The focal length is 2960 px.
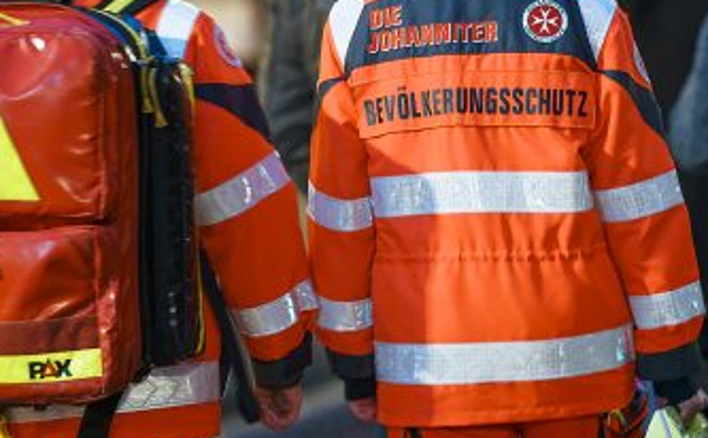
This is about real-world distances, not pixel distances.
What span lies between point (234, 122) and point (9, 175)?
0.46 metres

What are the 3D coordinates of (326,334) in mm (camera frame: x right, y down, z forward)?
(-47, 197, 5052)

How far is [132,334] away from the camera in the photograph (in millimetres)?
4690

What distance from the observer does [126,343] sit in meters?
4.67

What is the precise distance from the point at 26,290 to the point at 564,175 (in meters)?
0.91

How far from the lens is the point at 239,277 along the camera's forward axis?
495 cm

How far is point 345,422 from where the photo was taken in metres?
11.0

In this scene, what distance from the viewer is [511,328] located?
4866 millimetres

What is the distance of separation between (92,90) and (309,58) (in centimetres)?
194

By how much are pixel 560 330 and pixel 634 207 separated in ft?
0.79

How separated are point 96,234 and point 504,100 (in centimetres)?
73

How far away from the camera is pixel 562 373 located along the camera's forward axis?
16.0 ft

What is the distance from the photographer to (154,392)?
4853mm

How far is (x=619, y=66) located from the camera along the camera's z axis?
4891 millimetres

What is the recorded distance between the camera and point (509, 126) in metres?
4.90

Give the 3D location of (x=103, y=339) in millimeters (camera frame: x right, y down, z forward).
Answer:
(-393, 188, 4647)

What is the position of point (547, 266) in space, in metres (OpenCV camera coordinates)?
(0.32, 0.08, 4.89)

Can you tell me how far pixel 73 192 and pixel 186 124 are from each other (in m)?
0.26
